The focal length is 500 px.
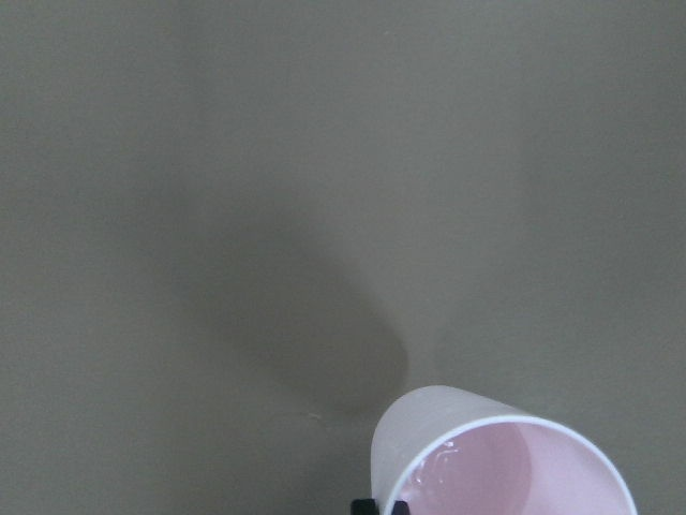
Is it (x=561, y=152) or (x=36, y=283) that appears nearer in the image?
(x=36, y=283)

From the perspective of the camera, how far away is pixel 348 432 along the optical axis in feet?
0.87

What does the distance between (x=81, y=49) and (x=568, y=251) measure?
0.27 meters

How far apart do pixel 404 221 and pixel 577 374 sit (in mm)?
129

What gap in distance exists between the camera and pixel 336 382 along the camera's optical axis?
26.1 centimetres

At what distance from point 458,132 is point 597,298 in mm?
119

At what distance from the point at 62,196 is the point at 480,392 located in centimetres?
23.5

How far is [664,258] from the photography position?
0.902 ft

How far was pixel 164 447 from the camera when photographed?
0.835ft

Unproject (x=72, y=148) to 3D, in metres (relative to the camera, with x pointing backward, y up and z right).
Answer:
(-0.239, 0.054, -0.130)

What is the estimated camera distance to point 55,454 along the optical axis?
249mm

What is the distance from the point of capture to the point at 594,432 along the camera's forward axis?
27.9cm

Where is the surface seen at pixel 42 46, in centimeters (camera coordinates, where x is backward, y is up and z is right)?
(-23.4, 10.1, -14.2)

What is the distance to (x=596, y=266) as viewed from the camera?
0.27m

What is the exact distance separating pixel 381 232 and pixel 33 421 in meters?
0.20

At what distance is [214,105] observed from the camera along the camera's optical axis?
24.5 centimetres

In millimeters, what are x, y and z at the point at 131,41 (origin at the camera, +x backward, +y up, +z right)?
(-238, 105, -102)

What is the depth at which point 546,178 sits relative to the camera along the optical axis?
265 mm

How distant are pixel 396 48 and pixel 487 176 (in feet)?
0.26
